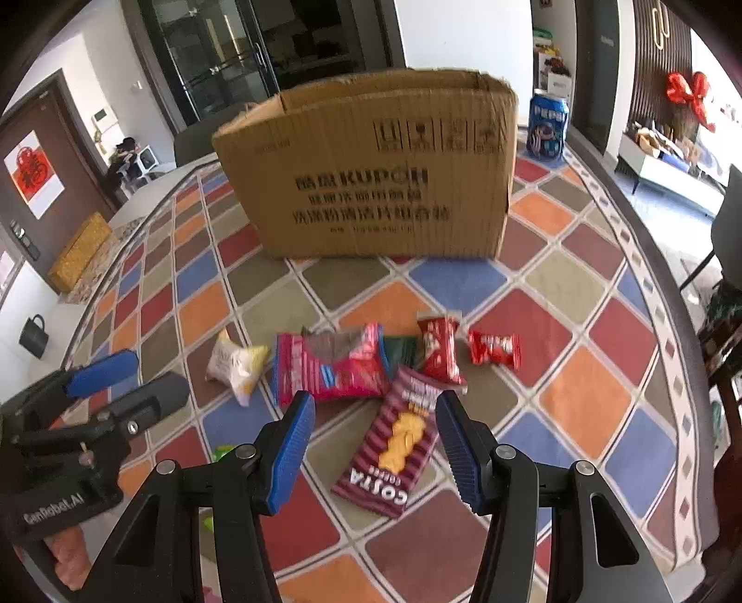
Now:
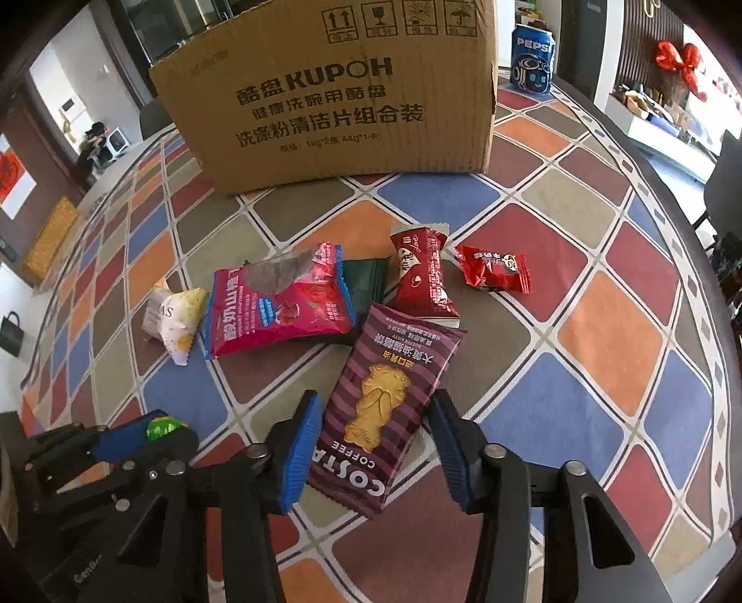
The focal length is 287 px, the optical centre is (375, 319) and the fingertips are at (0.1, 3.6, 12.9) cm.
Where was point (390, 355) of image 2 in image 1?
[413, 407]
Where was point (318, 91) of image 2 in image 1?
[366, 188]
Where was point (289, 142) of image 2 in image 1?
[337, 226]
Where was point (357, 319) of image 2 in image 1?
[391, 381]
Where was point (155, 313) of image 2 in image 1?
[223, 361]
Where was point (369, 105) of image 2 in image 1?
[407, 205]
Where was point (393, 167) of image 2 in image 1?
[421, 252]
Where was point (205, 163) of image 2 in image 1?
[259, 228]
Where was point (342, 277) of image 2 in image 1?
[384, 352]
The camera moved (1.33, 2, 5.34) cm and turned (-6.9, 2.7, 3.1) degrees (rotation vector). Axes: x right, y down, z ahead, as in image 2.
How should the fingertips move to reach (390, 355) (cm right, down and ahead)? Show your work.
Same point in image 1: (413, 407)
Lens distortion: too large to triangulate
Depth by eye ~ 11.9 cm
Right of the camera = (x - centre x) * depth / focal length = (390 - 375) * 11.9 / 287 = 0.6 cm
Down from the camera = (y - centre y) * depth / focal length = (355 - 319) * 11.9 / 287 = 1.5 cm
Offset = (right, down, depth) - fingertips = (0.6, 1.5, 11.9) - (0.1, 3.6, 12.9) = (0.5, -2.1, -1.0) cm
Would the fingertips close on that exact spot? no
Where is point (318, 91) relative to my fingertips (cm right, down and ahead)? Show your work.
Same point in image 1: (366, 188)
Lens distortion: too large to triangulate
Depth by eye ~ 13.0 cm
Right of the camera ~ -3.4 cm
Down from the camera ~ -13.8 cm
Offset = (right, down, depth) - fingertips = (-3.4, -13.8, 13.0) - (0.1, 3.6, 12.9) = (-3.5, -17.4, 0.1) cm
Would the fingertips close on that exact spot? no
